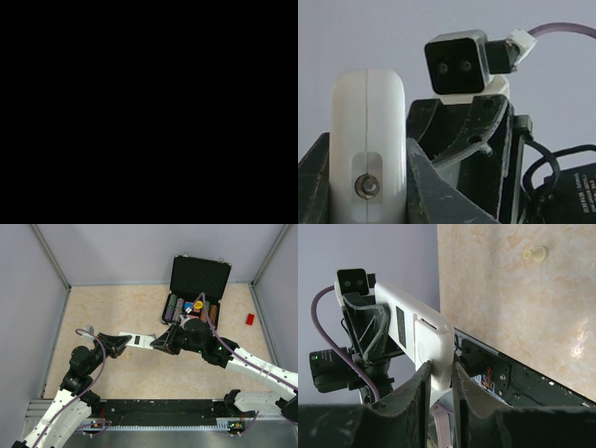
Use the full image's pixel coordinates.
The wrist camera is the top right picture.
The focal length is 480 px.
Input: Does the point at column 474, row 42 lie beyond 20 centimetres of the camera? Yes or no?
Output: yes
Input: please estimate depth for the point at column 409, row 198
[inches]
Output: Somewhere near 4.3 inches.
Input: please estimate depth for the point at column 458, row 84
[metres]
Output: 0.350 metres.
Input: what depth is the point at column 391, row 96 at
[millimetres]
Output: It's roughly 110 millimetres from the lens.
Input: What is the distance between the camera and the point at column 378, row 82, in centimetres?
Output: Around 11.0 centimetres.
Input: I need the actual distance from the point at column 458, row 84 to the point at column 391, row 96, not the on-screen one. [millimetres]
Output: Roughly 241 millimetres.
